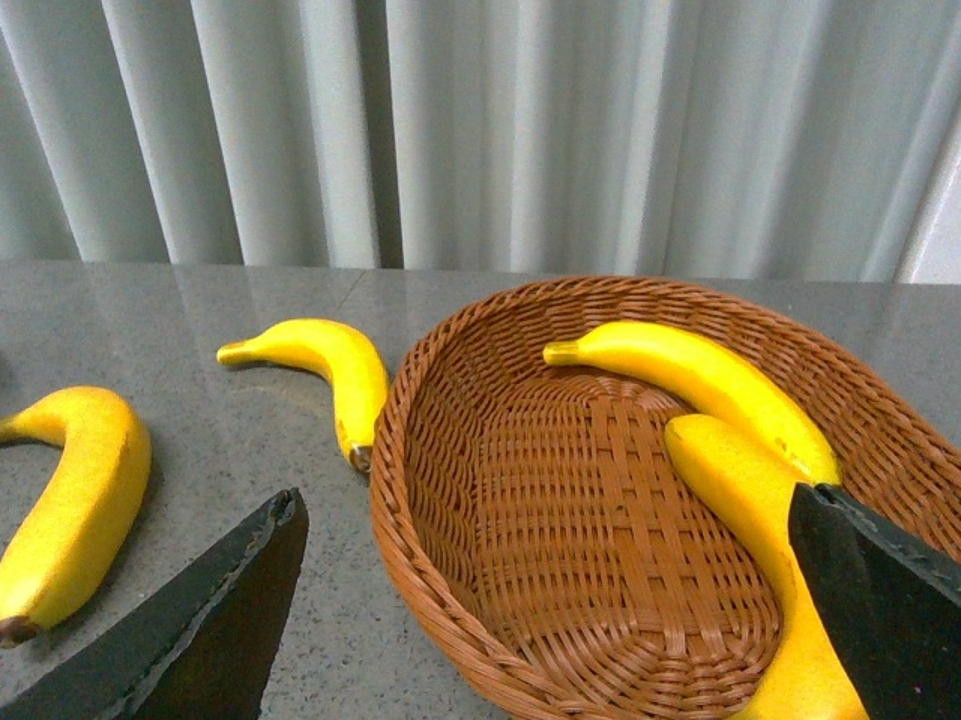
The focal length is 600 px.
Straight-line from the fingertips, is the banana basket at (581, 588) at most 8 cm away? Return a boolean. False
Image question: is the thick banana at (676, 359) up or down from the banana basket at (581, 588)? Up
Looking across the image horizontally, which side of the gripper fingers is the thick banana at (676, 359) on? Right
